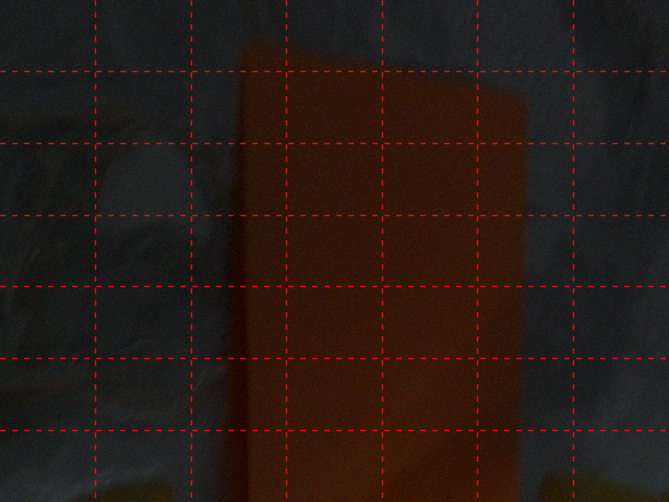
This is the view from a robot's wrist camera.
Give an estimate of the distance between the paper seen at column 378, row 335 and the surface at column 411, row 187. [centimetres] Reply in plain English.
About 3.5 cm apart.
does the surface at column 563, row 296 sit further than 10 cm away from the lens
yep
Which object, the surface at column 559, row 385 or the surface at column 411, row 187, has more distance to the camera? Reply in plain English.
The farther one is the surface at column 559, row 385.
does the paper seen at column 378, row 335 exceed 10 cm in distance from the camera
yep
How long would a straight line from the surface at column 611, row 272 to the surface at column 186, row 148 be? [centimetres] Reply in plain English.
Estimated: 19.2 cm.
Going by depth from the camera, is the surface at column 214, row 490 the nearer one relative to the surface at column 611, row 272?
yep
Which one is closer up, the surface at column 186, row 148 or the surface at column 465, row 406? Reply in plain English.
The surface at column 186, row 148 is nearer the lens.
